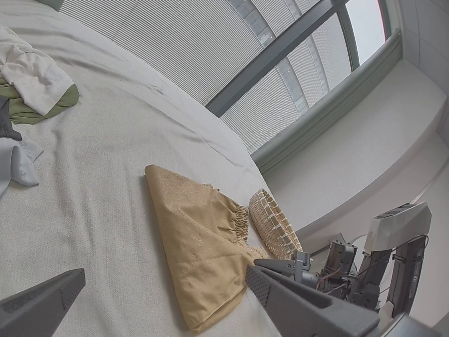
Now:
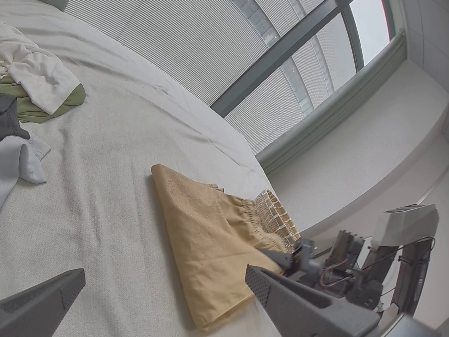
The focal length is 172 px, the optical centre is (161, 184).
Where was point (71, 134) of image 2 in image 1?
[64, 135]
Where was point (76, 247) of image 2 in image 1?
[69, 250]
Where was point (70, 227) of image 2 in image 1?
[63, 229]
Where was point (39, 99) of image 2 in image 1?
[31, 100]
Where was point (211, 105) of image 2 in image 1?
[206, 105]
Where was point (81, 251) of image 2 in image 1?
[74, 254]
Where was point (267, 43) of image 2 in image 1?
[263, 42]
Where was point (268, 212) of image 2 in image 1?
[263, 211]
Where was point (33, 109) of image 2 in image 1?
[26, 110]
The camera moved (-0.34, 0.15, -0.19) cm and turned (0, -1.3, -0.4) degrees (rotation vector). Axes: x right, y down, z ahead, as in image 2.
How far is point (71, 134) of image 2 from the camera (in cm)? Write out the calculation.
Same point in image 1: (64, 135)
Lens distortion: too large to triangulate
Estimated depth ≈ 24.8 cm
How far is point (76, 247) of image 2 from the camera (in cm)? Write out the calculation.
Same point in image 1: (69, 250)
Lens distortion: too large to triangulate
Estimated depth ≈ 17.0 cm
